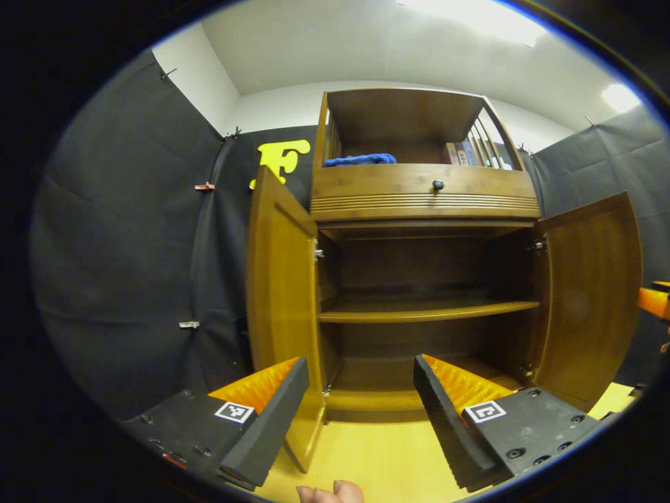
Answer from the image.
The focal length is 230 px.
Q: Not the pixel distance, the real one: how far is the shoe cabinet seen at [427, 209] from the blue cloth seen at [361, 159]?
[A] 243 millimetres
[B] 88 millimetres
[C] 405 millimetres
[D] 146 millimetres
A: [A] 243 millimetres
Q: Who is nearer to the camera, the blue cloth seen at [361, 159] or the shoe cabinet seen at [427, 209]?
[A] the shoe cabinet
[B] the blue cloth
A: [A] the shoe cabinet
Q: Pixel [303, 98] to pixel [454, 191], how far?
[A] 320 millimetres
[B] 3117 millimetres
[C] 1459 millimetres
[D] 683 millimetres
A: [C] 1459 millimetres
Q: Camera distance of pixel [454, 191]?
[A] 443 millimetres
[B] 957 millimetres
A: [A] 443 millimetres
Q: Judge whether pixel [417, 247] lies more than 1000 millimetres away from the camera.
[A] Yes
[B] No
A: [B] No
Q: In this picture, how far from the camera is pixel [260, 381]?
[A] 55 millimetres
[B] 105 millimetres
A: [B] 105 millimetres
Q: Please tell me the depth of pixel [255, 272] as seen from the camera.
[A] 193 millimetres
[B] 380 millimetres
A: [A] 193 millimetres
